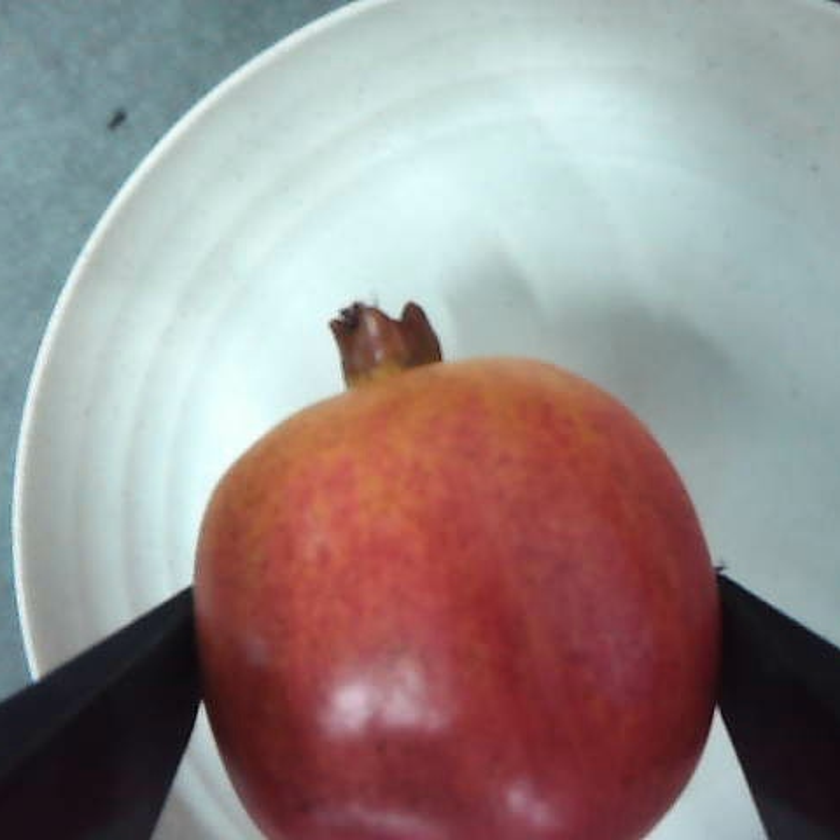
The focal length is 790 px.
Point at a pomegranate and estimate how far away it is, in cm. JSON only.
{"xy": [455, 602], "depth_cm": 8.6}
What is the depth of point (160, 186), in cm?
14.1
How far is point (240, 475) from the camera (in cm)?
10.3
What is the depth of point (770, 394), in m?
0.148
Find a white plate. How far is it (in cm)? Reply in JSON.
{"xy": [725, 209], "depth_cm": 14.7}
